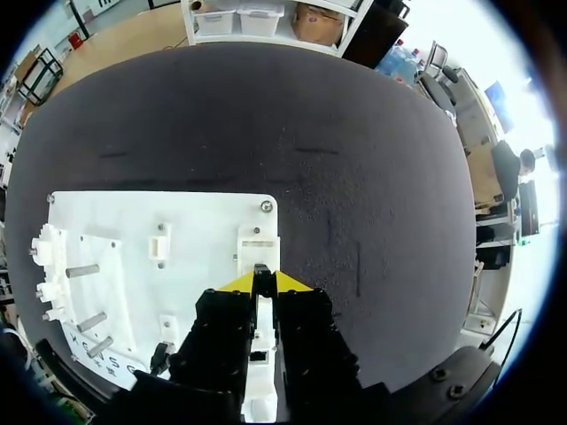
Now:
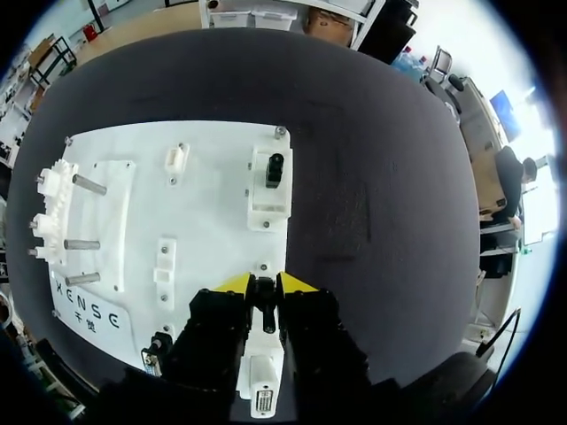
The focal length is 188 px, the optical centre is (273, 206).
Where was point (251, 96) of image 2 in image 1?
[231, 150]
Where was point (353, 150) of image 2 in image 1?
[348, 206]
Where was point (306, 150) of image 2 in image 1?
[296, 216]
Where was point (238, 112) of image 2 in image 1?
[218, 173]
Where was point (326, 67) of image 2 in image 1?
[318, 95]
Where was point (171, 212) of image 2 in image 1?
[166, 293]
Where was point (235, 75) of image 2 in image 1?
[212, 119]
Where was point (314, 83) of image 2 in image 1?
[304, 121]
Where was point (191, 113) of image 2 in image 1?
[167, 177]
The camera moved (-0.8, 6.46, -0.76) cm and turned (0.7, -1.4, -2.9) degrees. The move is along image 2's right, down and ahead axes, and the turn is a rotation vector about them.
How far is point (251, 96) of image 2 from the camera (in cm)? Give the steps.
In image 1: (231, 150)
Lens distortion: too large to triangulate
Estimated depth ≈ 17.1 cm
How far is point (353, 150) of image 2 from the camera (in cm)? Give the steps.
In image 1: (348, 206)
Lens distortion: too large to triangulate
Estimated depth ≈ 17.7 cm
